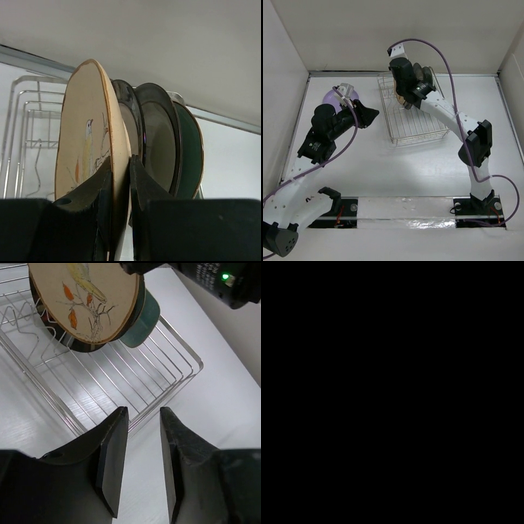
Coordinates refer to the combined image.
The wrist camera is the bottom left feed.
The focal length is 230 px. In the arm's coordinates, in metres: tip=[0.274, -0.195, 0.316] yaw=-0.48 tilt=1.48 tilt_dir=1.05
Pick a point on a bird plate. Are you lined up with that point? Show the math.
Bird plate: at (81, 290)
Spot straight below the gripper: (65, 487)
Gap right in the picture ≈ -0.054 m (as if seen from straight overhead; perspective puts the point's pixel right of the landing spot)
Gap up in the picture ≈ 0.232 m
Picture right, in the arm's axes = (cos(yaw), sin(yaw)) = (cos(-0.48), sin(-0.48)) = (0.887, -0.462)
Picture up, in the arm's axes = (-sin(yaw), cos(yaw)) = (0.462, 0.887)
Move = gap right × picture right + gap up × picture up = -0.054 × (0.887, -0.462) + 0.232 × (0.462, 0.887) = (0.059, 0.231) m
New position = tip + move = (0.274, -0.195) + (0.059, 0.231) = (0.333, 0.036) m
Length of the move = √(0.059² + 0.231²) = 0.238 m
Lined up (within 0.02 m)? 0.238 ≥ 0.02, so no
